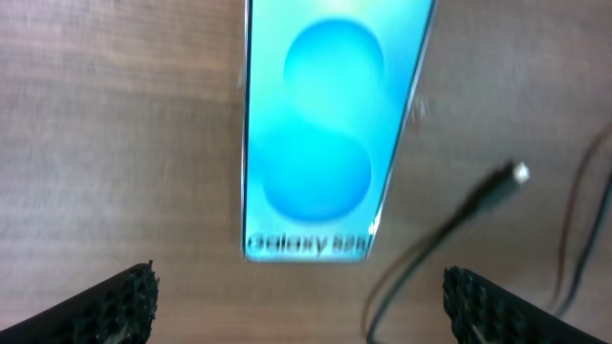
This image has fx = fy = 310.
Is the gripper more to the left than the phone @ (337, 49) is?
Yes
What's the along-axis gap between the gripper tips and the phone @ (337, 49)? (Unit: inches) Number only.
2.3
